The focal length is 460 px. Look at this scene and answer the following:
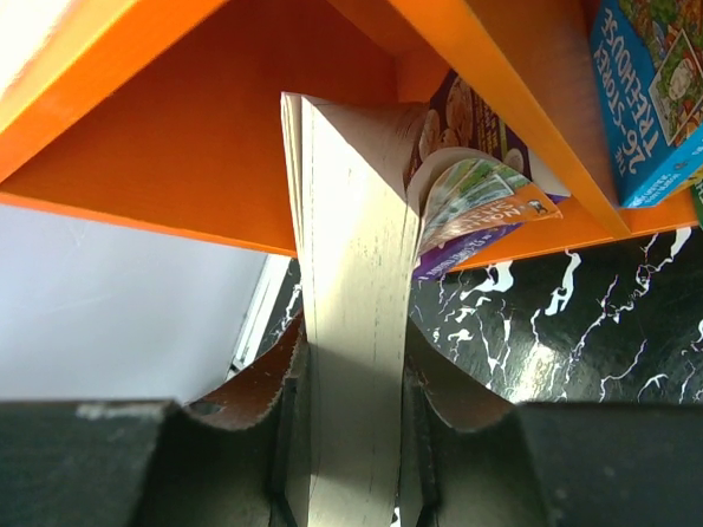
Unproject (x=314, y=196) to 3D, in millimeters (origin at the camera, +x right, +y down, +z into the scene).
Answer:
(-8, -14, 101)

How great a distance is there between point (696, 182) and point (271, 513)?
33.0 centimetres

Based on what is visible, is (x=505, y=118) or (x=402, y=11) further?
(x=505, y=118)

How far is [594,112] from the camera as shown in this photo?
11.16 inches

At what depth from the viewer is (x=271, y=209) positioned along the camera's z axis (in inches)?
11.26

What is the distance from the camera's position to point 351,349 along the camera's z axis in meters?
0.108

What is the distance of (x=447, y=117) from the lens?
335mm

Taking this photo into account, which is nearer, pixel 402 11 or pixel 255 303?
pixel 402 11

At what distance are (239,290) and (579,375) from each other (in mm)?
412

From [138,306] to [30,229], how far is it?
0.139 metres

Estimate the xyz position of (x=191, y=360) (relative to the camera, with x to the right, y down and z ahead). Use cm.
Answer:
(-20.7, 12.6, 60.2)

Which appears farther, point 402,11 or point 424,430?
point 402,11

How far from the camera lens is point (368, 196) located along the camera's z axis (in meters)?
0.097

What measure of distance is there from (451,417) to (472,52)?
3.41 inches

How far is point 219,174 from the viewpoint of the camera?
0.845 ft

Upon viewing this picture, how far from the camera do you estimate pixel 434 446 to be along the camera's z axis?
0.197 feet

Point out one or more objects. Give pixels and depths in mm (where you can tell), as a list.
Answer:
- purple-covered book [473,205]
- shelf [189,128]: 246 mm

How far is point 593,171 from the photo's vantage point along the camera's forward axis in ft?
0.742
